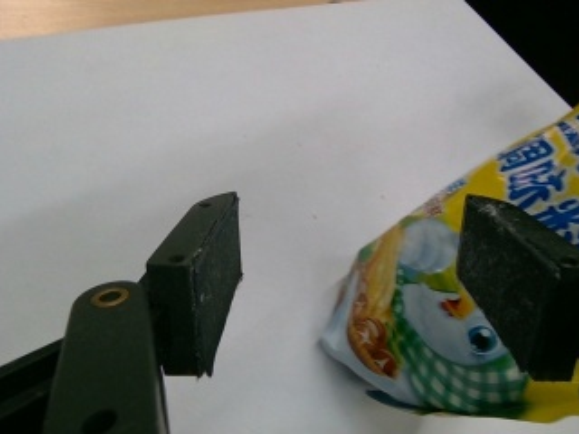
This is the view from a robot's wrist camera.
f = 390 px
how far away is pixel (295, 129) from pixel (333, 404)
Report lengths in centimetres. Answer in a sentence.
My estimate is 18.2 centimetres.
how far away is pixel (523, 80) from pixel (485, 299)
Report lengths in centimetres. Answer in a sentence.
My estimate is 52.1 centimetres.
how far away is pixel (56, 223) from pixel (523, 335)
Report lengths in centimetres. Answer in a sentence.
My estimate is 19.5 centimetres.
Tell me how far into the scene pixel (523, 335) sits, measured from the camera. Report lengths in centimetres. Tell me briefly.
Somewhere near 7.6 centimetres.
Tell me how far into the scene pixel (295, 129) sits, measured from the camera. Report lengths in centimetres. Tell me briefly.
28.5 centimetres.
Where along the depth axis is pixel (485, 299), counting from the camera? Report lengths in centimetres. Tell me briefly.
Depth: 9.1 centimetres.
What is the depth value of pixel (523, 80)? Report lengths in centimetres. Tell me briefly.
Estimated at 49.6 centimetres.
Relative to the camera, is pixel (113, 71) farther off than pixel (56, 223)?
Yes.
